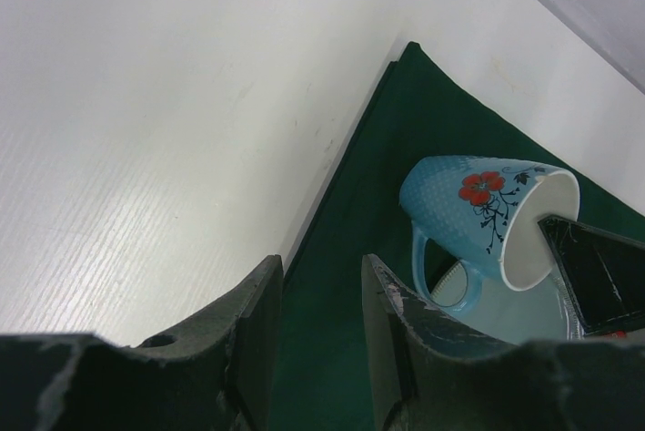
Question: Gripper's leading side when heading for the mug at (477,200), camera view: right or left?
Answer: Right

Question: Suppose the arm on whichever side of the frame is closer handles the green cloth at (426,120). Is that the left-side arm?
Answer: No

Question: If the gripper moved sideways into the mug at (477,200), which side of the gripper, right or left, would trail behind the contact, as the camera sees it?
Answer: Left

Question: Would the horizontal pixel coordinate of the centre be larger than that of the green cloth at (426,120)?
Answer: No

